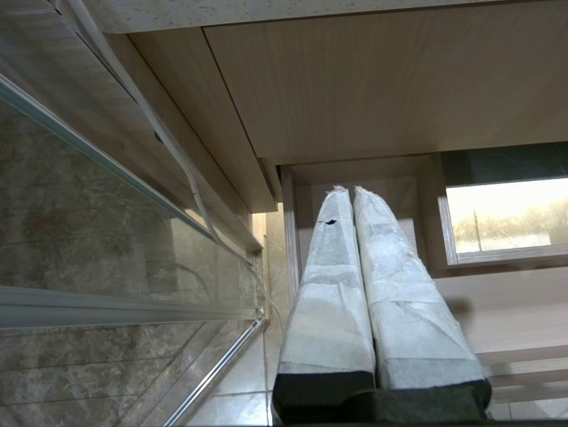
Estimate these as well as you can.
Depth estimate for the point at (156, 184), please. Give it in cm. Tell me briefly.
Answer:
43.3 centimeters from the camera.
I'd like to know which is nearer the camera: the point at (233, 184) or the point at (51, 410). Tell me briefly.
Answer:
I'd say the point at (233, 184).
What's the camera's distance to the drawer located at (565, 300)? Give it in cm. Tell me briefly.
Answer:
Maybe 70.3 centimeters.
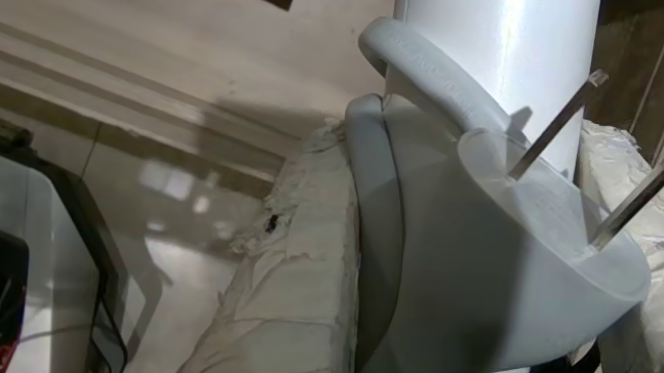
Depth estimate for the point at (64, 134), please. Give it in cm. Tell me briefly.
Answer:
108.2 centimeters from the camera.
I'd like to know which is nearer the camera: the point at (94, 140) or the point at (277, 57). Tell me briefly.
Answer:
I'd say the point at (277, 57).
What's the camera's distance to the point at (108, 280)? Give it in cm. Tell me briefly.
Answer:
Maybe 93.6 centimeters.
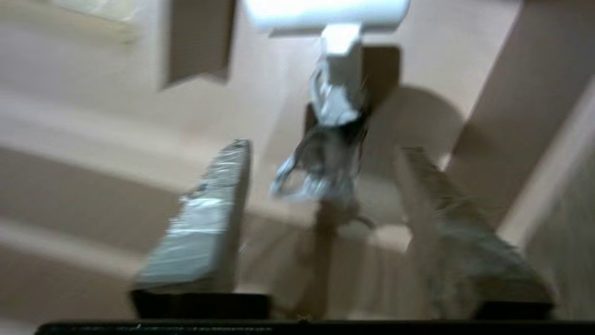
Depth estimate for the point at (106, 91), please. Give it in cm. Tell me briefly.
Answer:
33.3 centimeters from the camera.
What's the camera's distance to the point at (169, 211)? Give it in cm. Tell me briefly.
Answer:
Maybe 34.1 centimeters.
